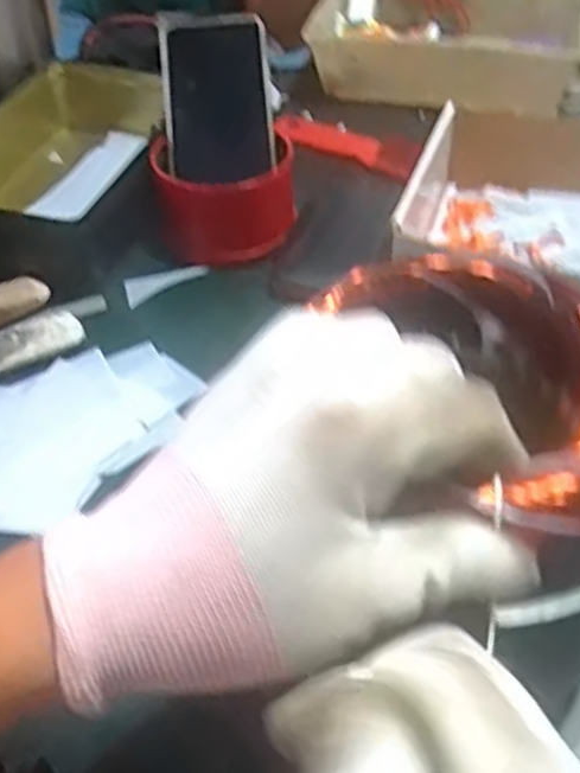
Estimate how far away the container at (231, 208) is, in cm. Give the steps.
Edge pixels: (156, 199), (295, 199)
Physical span ~ 10.1 cm
Span in the image = 295 - 156 = 139 px
Focal length ~ 870 px
Depth = focal length * physical span / span in the image = 870 * 10.1 / 139 = 63.2 cm
